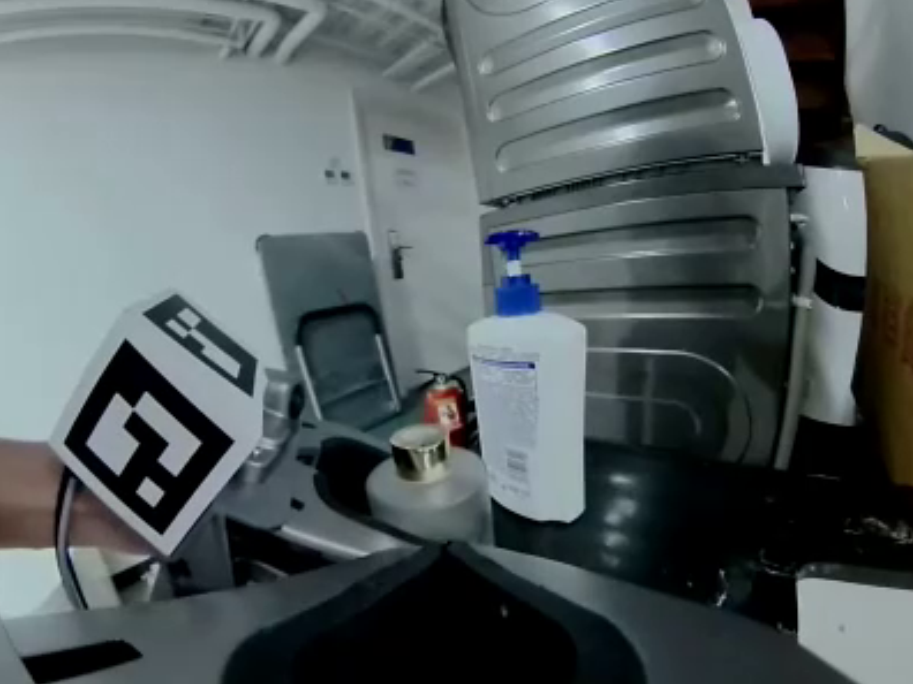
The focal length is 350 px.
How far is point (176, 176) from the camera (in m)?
1.210
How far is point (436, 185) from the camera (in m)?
2.395
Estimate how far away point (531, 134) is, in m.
0.493
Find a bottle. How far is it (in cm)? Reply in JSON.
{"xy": [529, 353], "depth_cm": 20.4}
